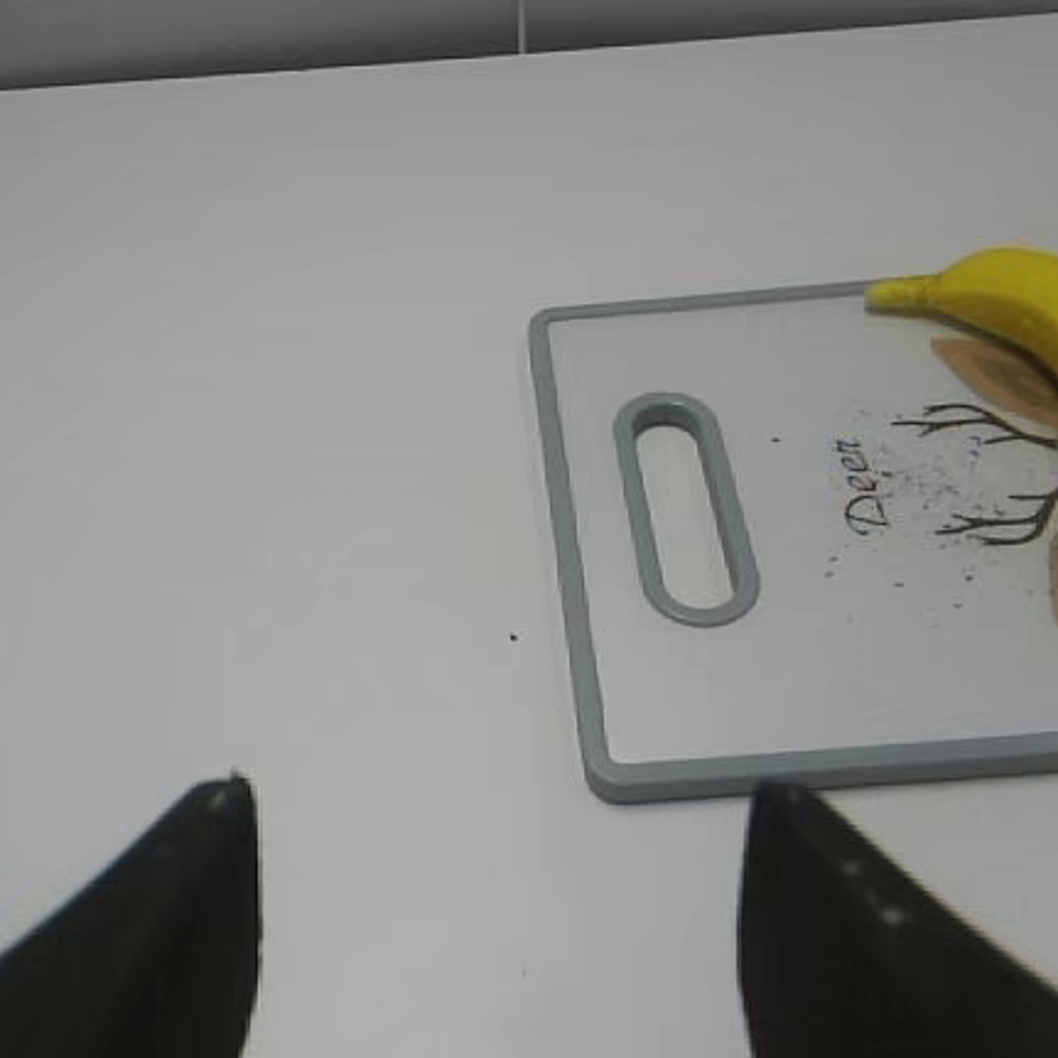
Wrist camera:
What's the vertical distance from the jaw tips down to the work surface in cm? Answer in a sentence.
I'd estimate 22.5 cm.
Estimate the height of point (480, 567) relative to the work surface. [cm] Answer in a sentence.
Its height is 0.0 cm.
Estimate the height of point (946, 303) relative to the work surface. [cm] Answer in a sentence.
It's 1.7 cm up.
